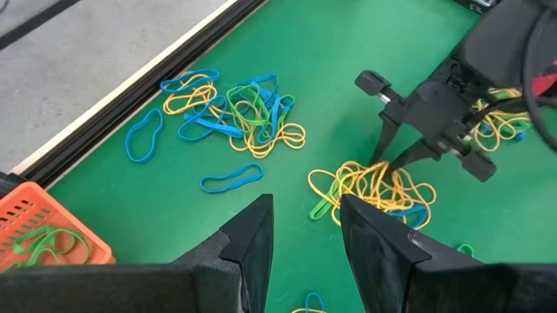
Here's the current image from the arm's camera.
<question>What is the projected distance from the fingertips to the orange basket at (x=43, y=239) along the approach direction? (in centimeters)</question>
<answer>~14.2 centimetres</answer>
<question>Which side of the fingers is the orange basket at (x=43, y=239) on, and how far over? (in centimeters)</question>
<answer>left by 25.3 centimetres</answer>
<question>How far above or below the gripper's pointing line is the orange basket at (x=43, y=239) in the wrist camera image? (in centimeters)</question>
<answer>down by 11.9 centimetres</answer>
